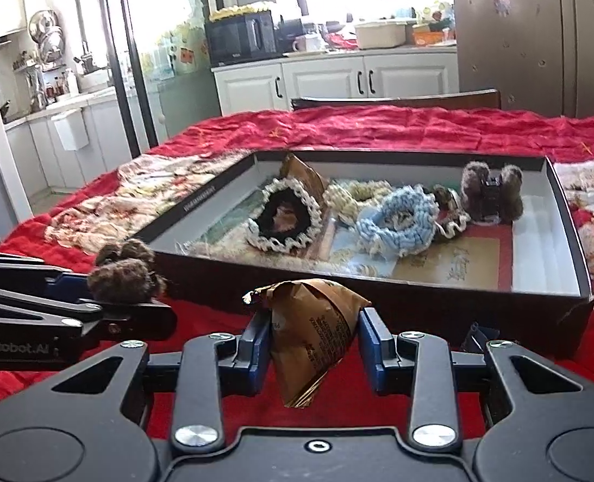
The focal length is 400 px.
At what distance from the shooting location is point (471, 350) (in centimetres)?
19.0

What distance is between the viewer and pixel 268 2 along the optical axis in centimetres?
208.5

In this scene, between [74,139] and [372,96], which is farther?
[74,139]

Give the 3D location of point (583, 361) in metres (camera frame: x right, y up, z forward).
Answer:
(0.153, -0.068, 0.171)

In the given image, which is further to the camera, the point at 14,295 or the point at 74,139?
the point at 74,139

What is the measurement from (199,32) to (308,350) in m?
2.41

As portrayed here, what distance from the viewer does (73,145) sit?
8.638 ft

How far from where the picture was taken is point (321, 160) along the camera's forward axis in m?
0.42

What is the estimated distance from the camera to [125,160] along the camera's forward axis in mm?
2516

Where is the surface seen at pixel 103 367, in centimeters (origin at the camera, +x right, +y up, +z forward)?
(-4.2, -2.8, 7.9)

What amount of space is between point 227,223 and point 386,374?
0.980 ft

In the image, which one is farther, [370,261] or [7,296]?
[370,261]

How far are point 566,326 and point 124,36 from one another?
206.6cm

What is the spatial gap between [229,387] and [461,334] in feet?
0.48

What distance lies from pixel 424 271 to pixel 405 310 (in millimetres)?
68

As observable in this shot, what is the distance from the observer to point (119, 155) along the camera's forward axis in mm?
2525

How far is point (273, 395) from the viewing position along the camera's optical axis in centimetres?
20.2

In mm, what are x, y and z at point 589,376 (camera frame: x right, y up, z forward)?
(151, -73, 161)

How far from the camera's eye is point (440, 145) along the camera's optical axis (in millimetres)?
489

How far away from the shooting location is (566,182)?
1.139ft

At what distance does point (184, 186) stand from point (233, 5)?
223.4 cm

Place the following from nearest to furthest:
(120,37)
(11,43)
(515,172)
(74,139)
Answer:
(515,172) → (120,37) → (74,139) → (11,43)

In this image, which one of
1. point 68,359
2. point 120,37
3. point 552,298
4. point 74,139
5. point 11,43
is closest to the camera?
point 68,359
